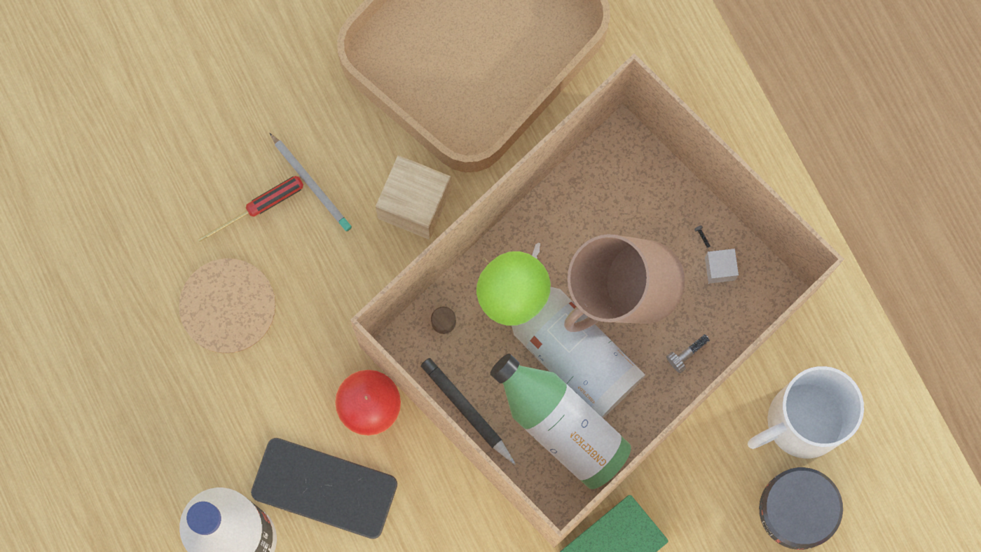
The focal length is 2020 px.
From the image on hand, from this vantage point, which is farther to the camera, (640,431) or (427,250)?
(640,431)

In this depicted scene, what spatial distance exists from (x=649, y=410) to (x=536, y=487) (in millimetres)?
147

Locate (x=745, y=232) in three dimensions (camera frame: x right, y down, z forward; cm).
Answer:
(27.8, -4.8, 220.9)

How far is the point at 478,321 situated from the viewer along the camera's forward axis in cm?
218.8

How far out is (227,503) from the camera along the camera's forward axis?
193.2 centimetres

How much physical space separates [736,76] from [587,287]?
1.079 ft

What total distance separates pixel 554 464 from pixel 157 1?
2.230 feet

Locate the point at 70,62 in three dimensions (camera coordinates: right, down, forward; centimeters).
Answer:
(-46.7, -23.7, 224.5)

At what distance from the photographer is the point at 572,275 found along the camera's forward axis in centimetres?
205.4

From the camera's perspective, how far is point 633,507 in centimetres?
211.5

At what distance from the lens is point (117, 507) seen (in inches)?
84.65

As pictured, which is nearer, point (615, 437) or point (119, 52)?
point (615, 437)

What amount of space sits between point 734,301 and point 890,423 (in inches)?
8.32

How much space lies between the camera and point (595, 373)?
2108 mm

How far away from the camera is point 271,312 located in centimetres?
218.8

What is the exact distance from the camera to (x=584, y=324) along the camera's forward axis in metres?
2.111

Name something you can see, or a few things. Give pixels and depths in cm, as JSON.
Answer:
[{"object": "bolt", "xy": [686, 354], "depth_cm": 216.5}, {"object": "phone", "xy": [324, 488], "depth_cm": 214.7}]
